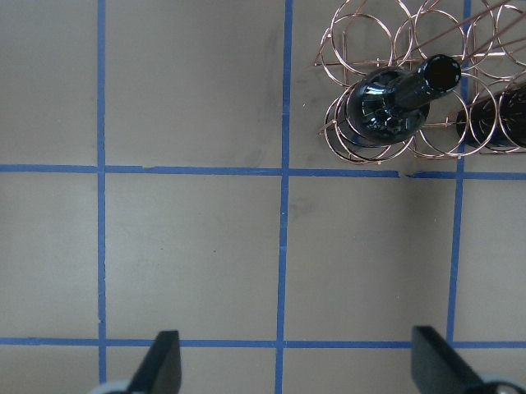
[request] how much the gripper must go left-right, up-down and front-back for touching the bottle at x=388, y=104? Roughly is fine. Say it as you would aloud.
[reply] Right nine centimetres, then up twelve centimetres, then forward seventeen centimetres
